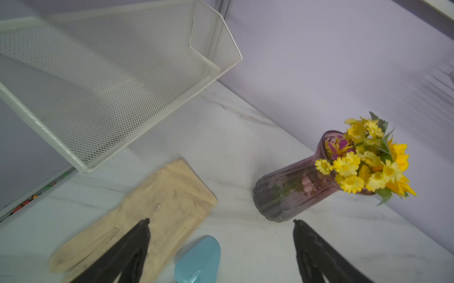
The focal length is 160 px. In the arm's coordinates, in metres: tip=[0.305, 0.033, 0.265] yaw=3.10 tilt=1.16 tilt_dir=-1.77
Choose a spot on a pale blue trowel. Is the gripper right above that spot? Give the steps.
Pale blue trowel: at (196, 268)
Where the gripper would land: (174, 256)
Error right in the image: about 0.035 m
Error up in the image: about -0.017 m
Image right, in the arm's axes = (cos(yaw), sin(yaw)) = (cos(3.10), sin(3.10)) = (-0.999, 0.042)
Image up, in the arm's axes = (-sin(yaw), cos(yaw)) = (-0.042, -0.999)
Move = error right * image right + error up * image up = 0.035 * (-0.999, 0.042) + (-0.017) * (-0.042, -0.999) = (-0.034, 0.018) m
Target = tip + move = (0.305, 0.033) + (-0.034, 0.018) = (0.271, 0.051) m
Length of the move = sqrt((-0.034)^2 + 0.018^2) = 0.038 m
Lined up (within 0.02 m)? 0.038 >= 0.02, so no
